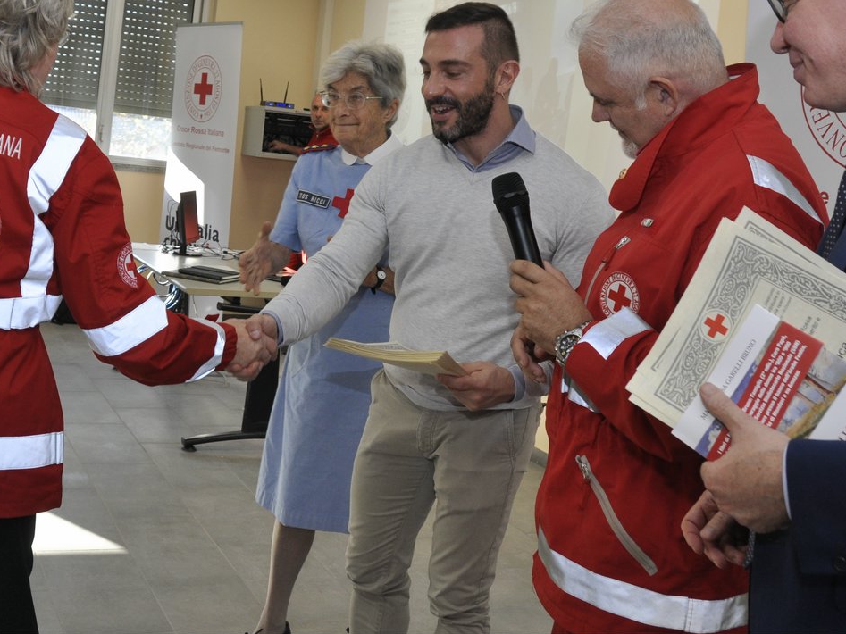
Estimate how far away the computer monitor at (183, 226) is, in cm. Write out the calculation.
Opposite edges: (190, 191), (180, 255)
Real size ≈ 36.3 cm
Apparent size = √((190 - 180)² + (255 - 191)²) = 65 px
Focal length ≈ 990 px
Distance = focal length × real size / apparent size = 990 × 36.3 / 65 = 552.9 cm
